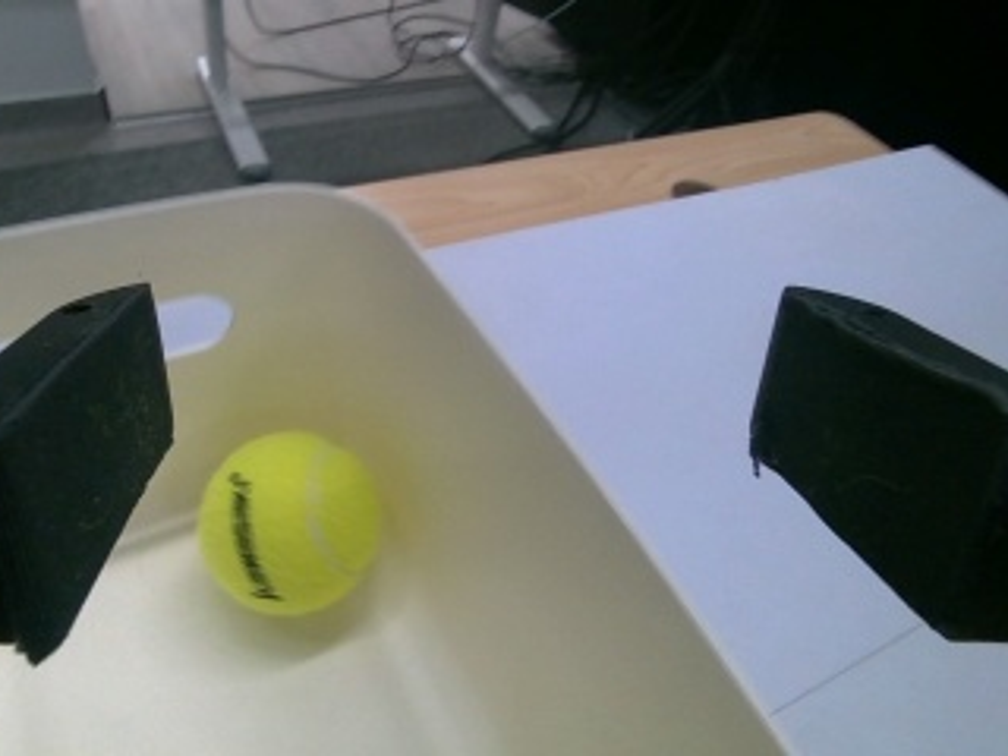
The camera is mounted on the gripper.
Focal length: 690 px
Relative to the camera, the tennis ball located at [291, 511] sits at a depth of 24 centimetres.
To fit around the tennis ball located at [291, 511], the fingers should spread 6 centimetres.
